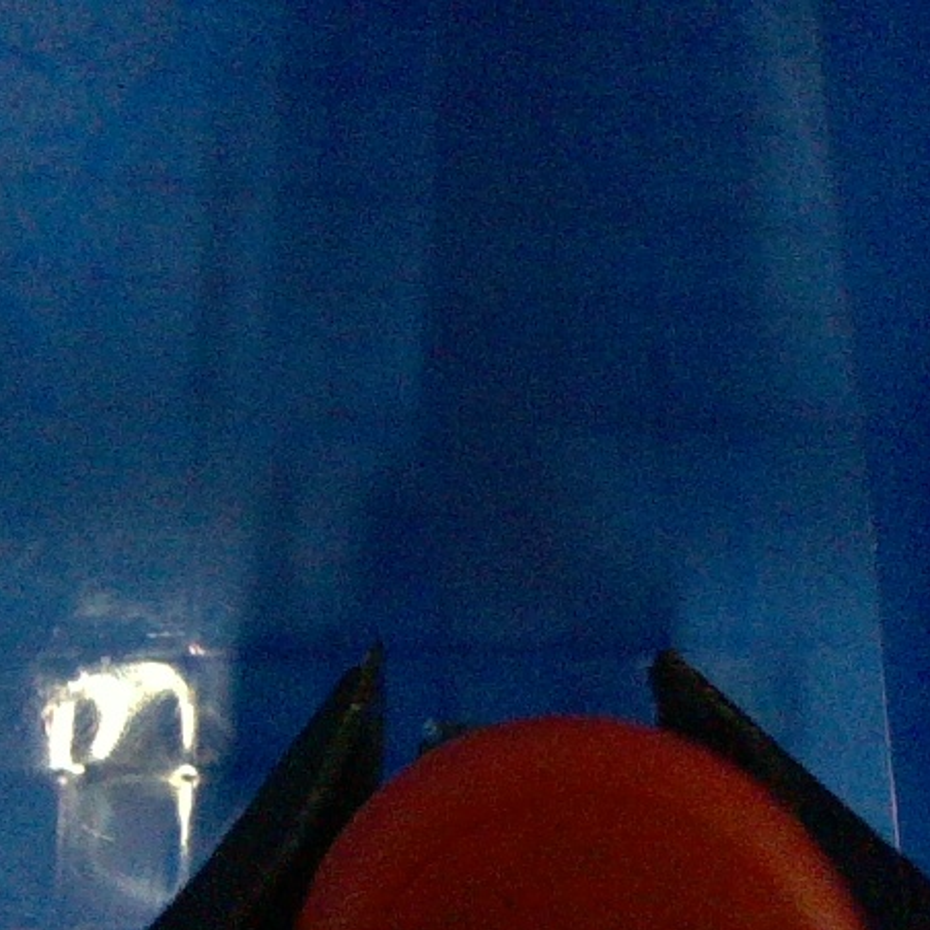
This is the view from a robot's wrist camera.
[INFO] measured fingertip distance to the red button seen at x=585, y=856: 4.1 cm
